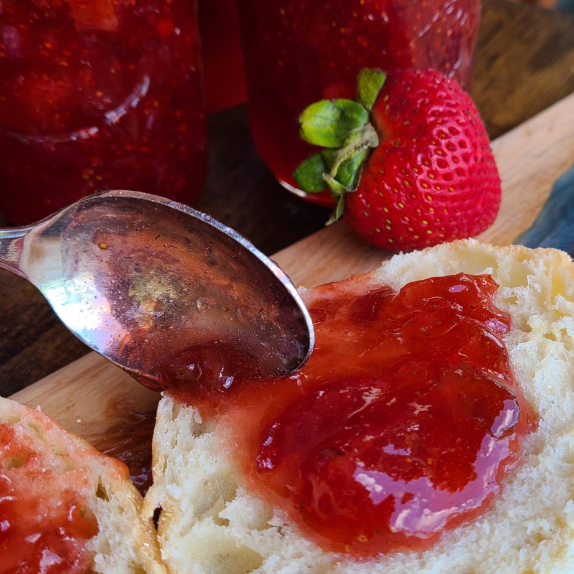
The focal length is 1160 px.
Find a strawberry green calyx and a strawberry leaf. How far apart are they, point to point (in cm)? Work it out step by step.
Strawberry green calyx: pixel (339, 140), depth: about 26.1 cm
Strawberry leaf: pixel (331, 122), depth: about 26.0 cm
Gap across the image: about 0.4 cm
Depth gap = 26.1 - 26.0 = 0.1 cm
Total distance = sqrt(gap across the image^2 + depth gap^2) = sqrt(0.4^2 + 0.1^2) = 0.4 cm
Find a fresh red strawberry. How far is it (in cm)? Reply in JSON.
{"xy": [403, 160], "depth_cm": 25.5}
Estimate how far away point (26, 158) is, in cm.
26.5
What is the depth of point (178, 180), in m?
0.287
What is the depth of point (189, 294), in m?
0.236
